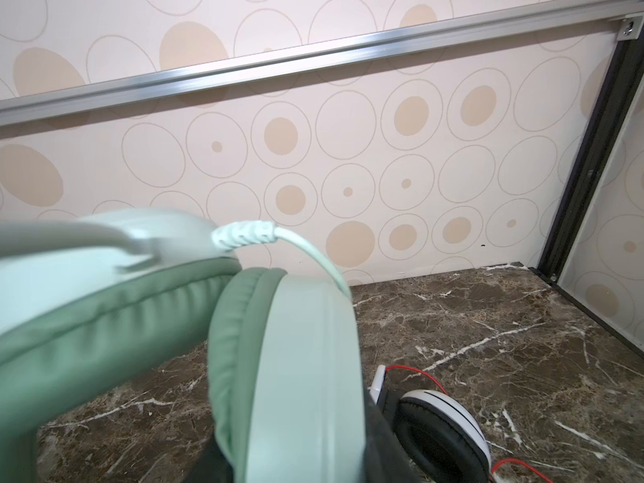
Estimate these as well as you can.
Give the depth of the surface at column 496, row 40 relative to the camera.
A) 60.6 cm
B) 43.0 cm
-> B
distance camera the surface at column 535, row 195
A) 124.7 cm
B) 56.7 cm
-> B
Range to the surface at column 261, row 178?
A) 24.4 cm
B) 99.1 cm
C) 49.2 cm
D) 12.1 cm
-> C
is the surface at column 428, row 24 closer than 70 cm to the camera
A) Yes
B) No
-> A
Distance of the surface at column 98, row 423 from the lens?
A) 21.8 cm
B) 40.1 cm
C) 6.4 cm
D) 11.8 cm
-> B
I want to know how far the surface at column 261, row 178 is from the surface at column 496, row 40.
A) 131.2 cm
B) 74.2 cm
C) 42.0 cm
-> C
